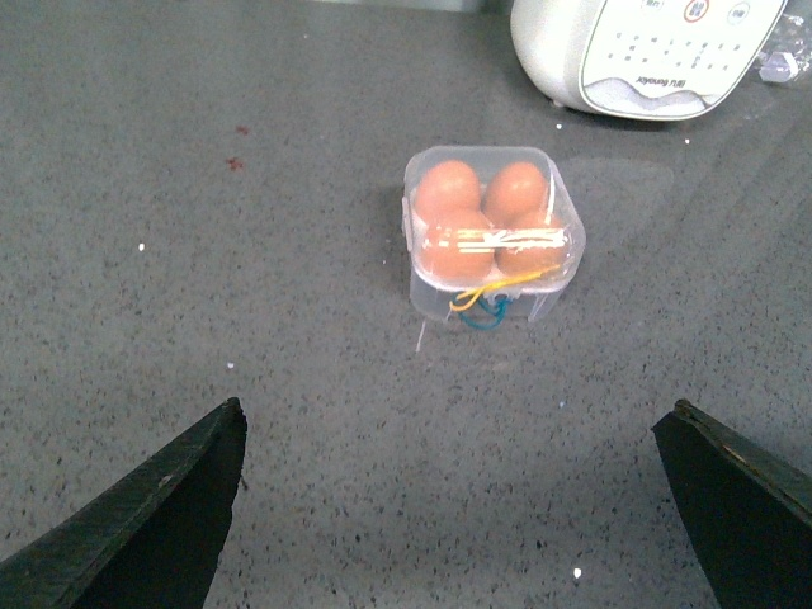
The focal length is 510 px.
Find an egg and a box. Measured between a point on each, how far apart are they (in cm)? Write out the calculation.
Egg: pixel (517, 190), depth ~ 30.1 cm
Box: pixel (495, 234), depth ~ 27.4 cm
Offset in the image plane ~ 3.5 cm
Depth offset = 30.1 - 27.4 = 2.7 cm
Straight-line distance = sqrt(offset in the image plane**2 + depth offset**2) = sqrt(3.5**2 + 2.7**2) = 4.4 cm
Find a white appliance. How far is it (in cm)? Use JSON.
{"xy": [652, 60], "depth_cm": 41.9}
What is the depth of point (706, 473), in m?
0.09
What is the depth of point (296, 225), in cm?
34.8
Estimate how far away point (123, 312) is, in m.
0.29
